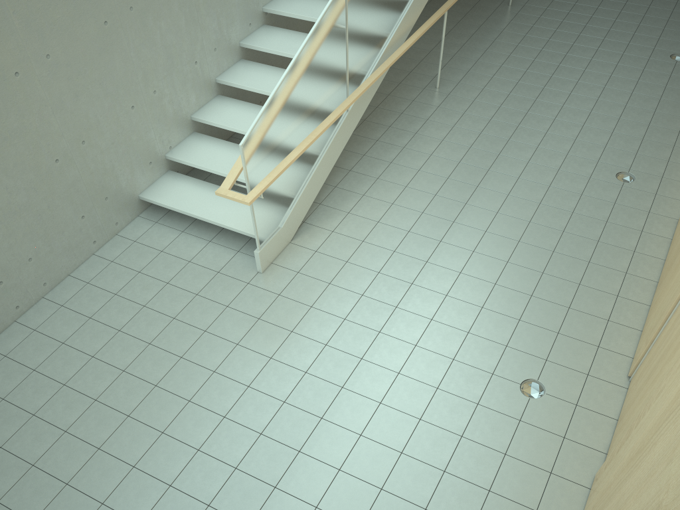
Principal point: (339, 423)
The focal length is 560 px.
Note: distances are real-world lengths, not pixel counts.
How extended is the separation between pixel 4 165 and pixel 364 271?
2905mm

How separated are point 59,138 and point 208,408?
2.53 metres

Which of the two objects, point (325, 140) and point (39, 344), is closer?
point (39, 344)

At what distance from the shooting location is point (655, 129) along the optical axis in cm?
623

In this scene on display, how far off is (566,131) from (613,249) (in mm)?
2012

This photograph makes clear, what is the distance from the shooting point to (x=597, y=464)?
3878 mm

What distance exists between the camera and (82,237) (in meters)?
5.08

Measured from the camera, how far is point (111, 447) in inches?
160

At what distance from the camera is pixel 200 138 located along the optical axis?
5749mm

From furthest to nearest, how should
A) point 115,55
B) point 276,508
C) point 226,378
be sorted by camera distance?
1. point 115,55
2. point 226,378
3. point 276,508

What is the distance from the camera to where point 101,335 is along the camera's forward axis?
468 centimetres

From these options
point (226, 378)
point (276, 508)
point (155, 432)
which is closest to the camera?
point (276, 508)

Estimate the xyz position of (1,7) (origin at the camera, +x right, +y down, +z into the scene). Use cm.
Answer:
(-227, -279, 378)

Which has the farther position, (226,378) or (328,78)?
(328,78)

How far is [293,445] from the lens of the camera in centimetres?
402

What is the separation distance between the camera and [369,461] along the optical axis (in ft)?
12.9

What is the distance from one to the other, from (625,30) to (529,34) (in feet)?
4.23

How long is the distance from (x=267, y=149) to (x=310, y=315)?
1.33 meters

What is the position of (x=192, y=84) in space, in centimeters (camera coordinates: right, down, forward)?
(-146, -334, 556)

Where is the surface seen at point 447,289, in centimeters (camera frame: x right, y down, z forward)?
(94, -117, 489)

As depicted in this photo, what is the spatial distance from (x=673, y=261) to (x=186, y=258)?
163 inches

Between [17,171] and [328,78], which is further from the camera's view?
[328,78]

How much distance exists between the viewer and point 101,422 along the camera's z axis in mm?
4182
